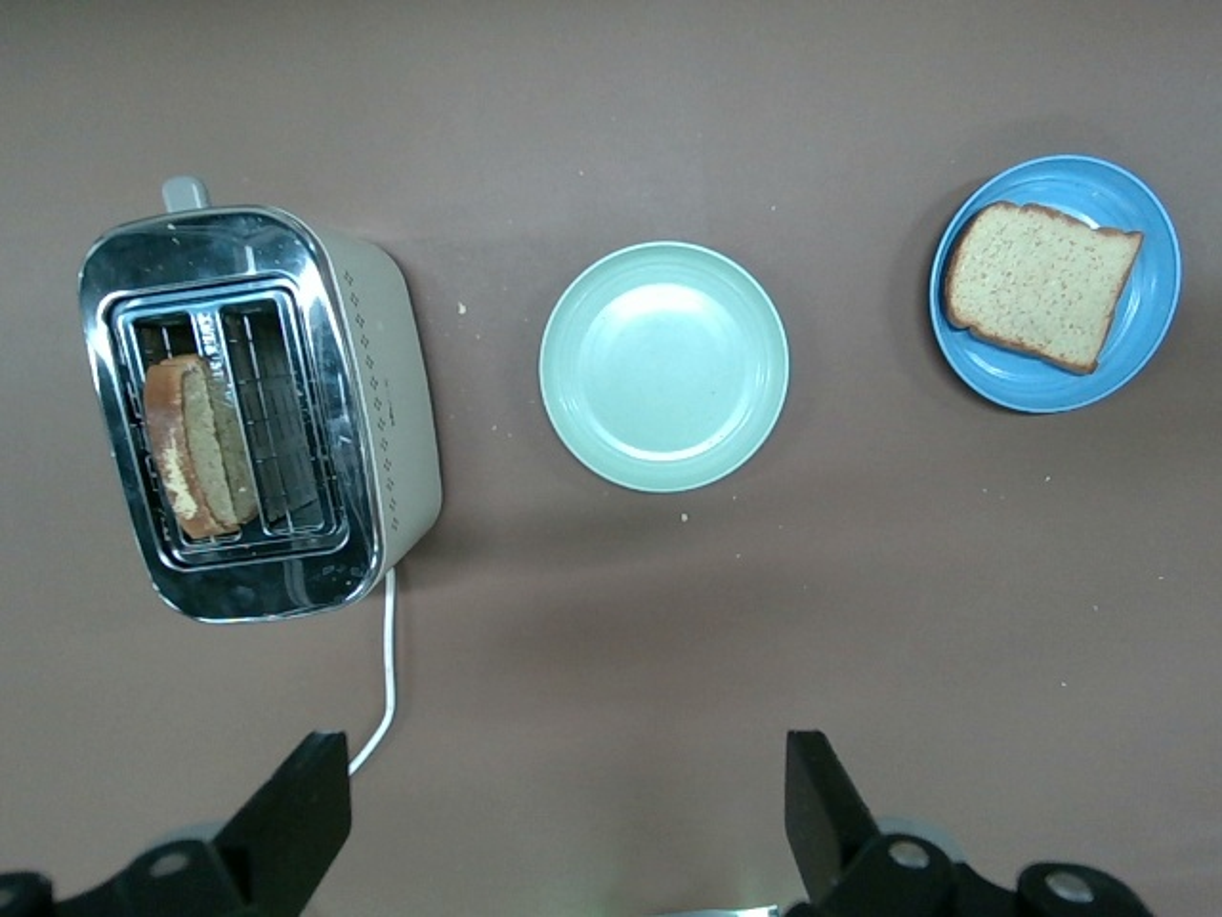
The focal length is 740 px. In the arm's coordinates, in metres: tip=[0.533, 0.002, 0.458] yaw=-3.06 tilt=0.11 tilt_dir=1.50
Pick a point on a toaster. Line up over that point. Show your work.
Toaster: pixel (294, 310)
Spot straight below the gripper: (614, 431)
Error right in the picture ≈ -0.180 m
Error up in the picture ≈ 0.101 m
Picture right, in the arm's axes = (cos(yaw), sin(yaw)) = (cos(-3.06), sin(-3.06)) = (-0.997, -0.082)
Picture up, in the arm's axes = (-sin(yaw), cos(yaw)) = (0.082, -0.997)
Move = error right * picture right + error up * picture up = -0.180 * (-0.997, -0.082) + 0.101 * (0.082, -0.997) = (0.188, -0.086) m
Target = tip + move = (0.533, 0.002) + (0.188, -0.086) = (0.721, -0.084) m
Length of the move = sqrt(0.188^2 + (-0.086)^2) = 0.207 m
Lined up before moving (within 0.02 m)? 0.207 >= 0.02, so no
